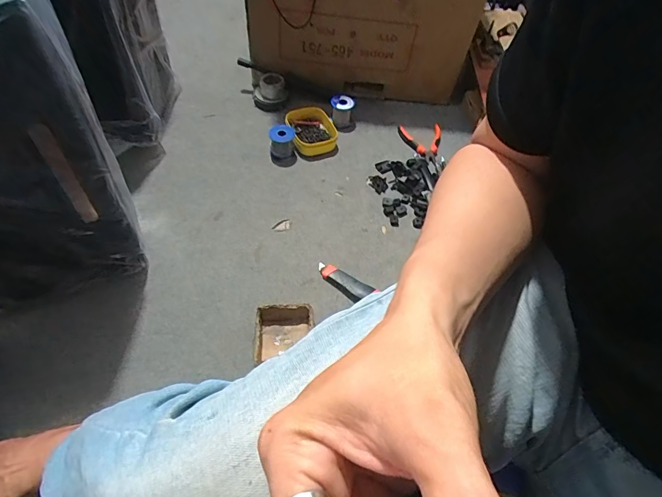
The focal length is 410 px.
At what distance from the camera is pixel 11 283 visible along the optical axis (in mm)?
695

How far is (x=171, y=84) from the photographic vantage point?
112.7cm

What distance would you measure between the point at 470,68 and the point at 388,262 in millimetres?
681

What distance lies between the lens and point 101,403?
68.2 centimetres

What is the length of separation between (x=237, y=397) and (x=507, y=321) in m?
0.210

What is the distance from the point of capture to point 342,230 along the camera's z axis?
92.3 centimetres

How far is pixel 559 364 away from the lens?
0.318 metres

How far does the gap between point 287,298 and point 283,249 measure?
123 millimetres

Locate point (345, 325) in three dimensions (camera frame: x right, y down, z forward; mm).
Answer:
(11, 56, 298)

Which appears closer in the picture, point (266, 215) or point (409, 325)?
point (409, 325)

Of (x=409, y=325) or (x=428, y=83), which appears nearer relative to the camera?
(x=409, y=325)

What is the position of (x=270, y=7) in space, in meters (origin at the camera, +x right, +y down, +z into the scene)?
(-0.148, -0.592, 0.998)

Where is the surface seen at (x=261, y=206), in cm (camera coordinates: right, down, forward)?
(-16.2, -9.8, 94.4)

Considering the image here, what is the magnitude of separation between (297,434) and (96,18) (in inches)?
33.34

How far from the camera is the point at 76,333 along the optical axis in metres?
0.746

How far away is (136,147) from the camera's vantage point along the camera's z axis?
96.2 cm

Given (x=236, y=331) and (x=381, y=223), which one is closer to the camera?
(x=236, y=331)

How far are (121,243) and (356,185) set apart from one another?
542 millimetres

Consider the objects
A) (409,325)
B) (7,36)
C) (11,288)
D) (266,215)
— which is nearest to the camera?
(409,325)

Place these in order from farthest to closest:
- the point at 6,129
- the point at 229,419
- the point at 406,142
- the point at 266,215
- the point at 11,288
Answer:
the point at 406,142 → the point at 266,215 → the point at 11,288 → the point at 6,129 → the point at 229,419

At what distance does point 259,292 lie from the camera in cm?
82.3

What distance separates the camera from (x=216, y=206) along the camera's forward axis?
0.934 m

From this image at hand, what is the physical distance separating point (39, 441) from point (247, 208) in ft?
1.828
